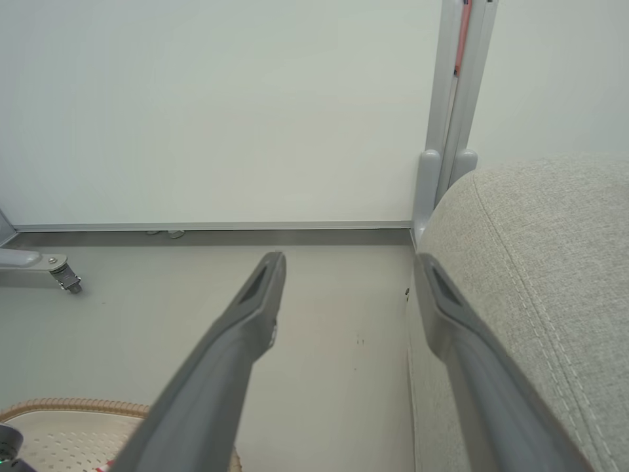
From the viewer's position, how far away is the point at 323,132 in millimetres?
583

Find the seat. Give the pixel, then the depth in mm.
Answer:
(573, 275), 172 mm

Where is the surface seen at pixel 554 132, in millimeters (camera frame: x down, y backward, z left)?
(-186, -536, -431)

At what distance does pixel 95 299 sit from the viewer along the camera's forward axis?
0.676 meters

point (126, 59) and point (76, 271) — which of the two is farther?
point (76, 271)

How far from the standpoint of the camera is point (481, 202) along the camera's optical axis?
267 mm

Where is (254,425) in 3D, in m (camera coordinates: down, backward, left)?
(0.262, -0.448, 0.082)

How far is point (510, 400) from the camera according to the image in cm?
5.8

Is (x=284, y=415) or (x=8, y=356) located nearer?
(x=284, y=415)

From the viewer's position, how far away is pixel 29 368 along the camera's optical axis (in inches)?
21.91

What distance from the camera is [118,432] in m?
0.350

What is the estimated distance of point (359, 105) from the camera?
548mm

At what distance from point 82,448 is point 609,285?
0.514m

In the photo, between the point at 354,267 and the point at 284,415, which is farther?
the point at 354,267

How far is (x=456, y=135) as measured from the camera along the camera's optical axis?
560 millimetres

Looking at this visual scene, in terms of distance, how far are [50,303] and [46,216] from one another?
0.213 meters

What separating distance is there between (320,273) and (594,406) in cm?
55.9

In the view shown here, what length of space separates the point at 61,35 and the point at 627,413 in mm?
785
